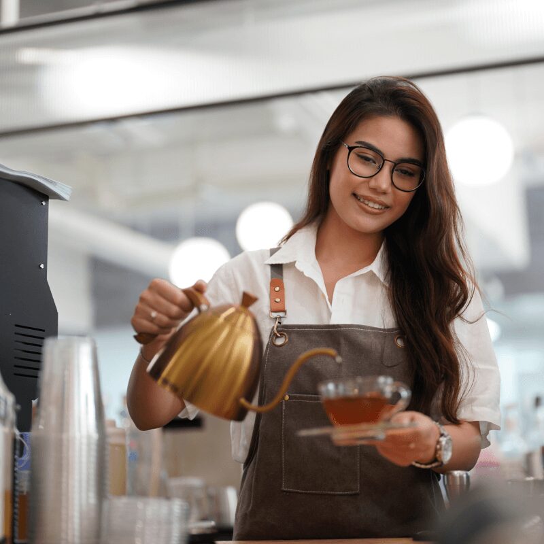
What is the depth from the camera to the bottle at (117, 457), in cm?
185.4
